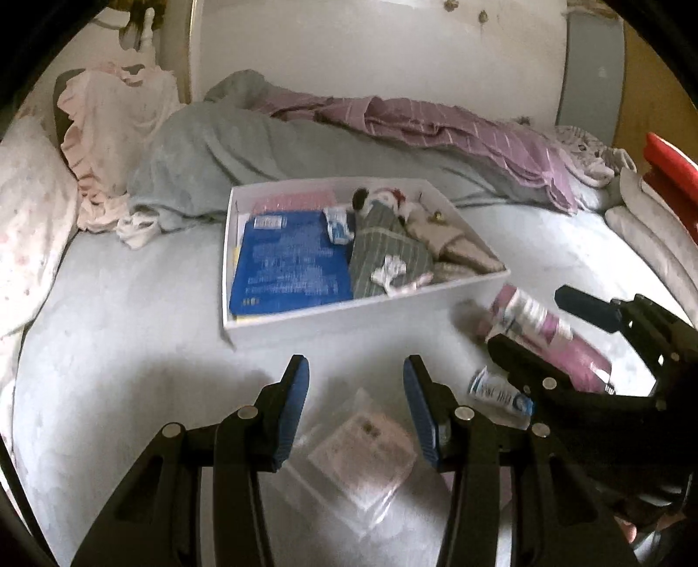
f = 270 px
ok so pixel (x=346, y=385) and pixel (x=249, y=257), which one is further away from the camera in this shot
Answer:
pixel (x=249, y=257)
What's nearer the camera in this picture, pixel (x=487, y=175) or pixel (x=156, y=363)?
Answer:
pixel (x=156, y=363)
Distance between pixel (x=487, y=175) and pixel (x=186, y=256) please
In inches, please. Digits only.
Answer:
18.9
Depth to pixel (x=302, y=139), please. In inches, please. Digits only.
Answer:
12.6
